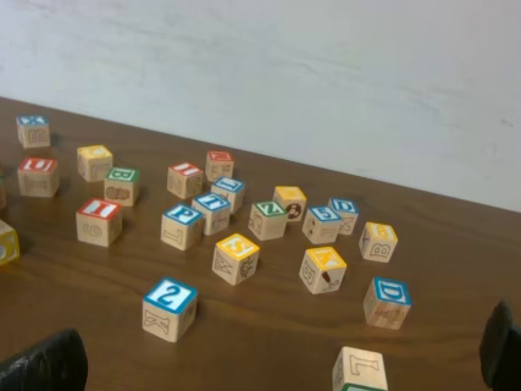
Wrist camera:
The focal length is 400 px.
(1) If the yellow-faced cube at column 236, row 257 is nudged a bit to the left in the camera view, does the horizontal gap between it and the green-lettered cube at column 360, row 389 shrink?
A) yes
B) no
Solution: B
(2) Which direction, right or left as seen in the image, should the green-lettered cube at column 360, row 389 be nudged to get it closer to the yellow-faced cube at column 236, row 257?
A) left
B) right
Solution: A
